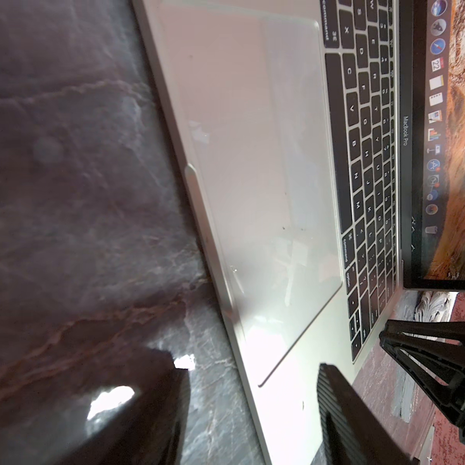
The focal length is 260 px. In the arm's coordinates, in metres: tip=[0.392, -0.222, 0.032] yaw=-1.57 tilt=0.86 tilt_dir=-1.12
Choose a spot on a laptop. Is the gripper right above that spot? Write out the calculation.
Laptop: at (353, 117)
Where the gripper would land: (218, 355)
Error right in the image ≈ 0.099 m
Error up in the image ≈ 0.106 m
Image right, in the arm's axes = (cos(yaw), sin(yaw)) = (cos(-1.57), sin(-1.57)) = (0.001, -1.000)
Image up, in the arm's axes = (-sin(yaw), cos(yaw)) = (1.000, 0.001)
Move = error right × image right + error up × image up = 0.099 × (0.001, -1.000) + 0.106 × (1.000, 0.001) = (0.106, -0.099) m
Target = tip + move = (0.392, -0.222) + (0.106, -0.099) = (0.498, -0.321) m
Length of the move = √(0.106² + (-0.099)²) = 0.145 m
Lined up (within 0.02 m)? 0.145 ≥ 0.02, so no
